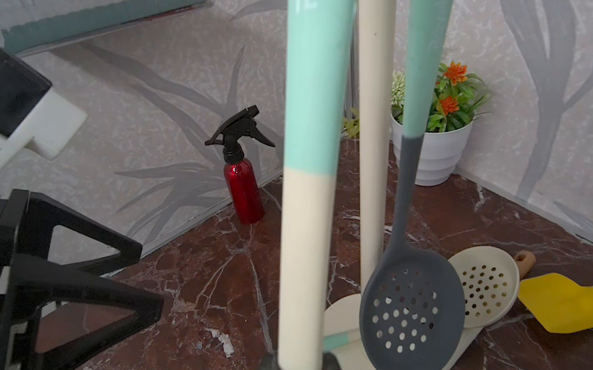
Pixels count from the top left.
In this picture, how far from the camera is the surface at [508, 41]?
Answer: 18.1 in.
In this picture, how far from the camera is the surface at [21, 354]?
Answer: 5.9 in.
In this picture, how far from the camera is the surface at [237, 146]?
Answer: 19.6 in.
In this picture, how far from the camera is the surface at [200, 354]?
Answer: 16.4 in.
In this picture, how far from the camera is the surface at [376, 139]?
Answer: 8.2 in.
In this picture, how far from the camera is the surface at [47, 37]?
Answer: 13.5 in.
